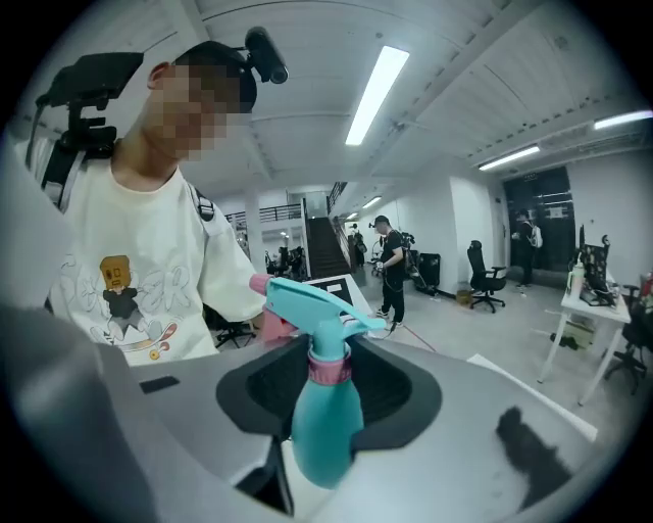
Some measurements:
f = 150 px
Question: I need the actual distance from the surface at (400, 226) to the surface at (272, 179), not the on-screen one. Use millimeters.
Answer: I get 3552 millimeters.

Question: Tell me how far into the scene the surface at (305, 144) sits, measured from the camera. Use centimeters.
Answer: 206.3 centimeters.

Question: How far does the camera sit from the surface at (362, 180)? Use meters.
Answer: Looks like 3.140 meters.

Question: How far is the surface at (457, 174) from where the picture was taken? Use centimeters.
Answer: Depth: 231.1 centimeters.

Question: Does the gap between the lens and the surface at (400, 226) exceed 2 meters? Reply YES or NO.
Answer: YES

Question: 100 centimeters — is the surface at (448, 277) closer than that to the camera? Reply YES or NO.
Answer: NO

